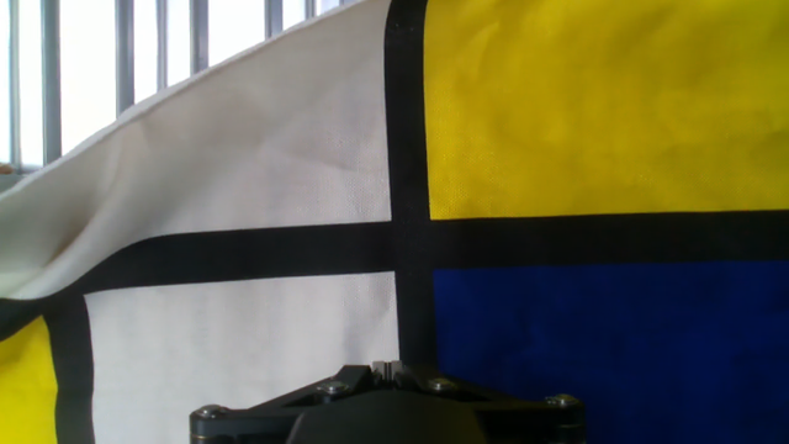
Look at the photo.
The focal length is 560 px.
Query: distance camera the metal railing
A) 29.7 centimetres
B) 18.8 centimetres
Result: A
